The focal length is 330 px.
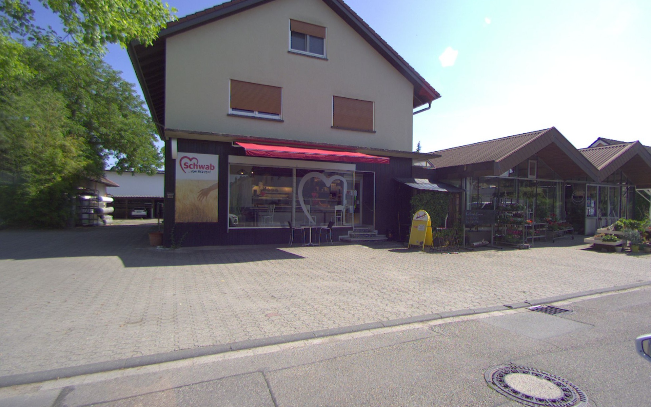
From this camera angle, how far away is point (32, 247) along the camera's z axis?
1109cm

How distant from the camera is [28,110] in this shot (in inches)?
632

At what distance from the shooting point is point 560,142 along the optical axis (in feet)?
46.5

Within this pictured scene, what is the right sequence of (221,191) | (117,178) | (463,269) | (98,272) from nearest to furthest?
(98,272), (463,269), (221,191), (117,178)

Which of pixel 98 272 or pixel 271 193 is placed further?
pixel 271 193

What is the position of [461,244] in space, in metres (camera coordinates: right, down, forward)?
(5.01, 1.38, 12.54)

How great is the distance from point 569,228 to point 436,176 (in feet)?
27.9

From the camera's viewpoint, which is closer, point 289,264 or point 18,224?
point 289,264

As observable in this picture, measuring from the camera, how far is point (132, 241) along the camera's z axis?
12672 millimetres

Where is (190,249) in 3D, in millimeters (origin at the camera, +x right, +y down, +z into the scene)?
(-4427, 1340, 10705)

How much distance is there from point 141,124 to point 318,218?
70.7ft

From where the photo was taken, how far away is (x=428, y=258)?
32.5 feet

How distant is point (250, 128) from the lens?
1212 cm

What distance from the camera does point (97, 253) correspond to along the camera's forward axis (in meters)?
10.1

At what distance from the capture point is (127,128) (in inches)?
1130

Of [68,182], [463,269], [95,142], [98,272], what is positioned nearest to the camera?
[98,272]

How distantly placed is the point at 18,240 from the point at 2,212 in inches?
197

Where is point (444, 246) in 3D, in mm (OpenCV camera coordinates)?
(4376, 1461, 12504)

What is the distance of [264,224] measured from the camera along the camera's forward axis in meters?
14.9

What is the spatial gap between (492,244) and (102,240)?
48.8 feet

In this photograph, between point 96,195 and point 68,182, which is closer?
point 68,182

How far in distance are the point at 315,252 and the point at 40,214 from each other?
1400cm

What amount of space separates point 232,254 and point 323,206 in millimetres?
5092
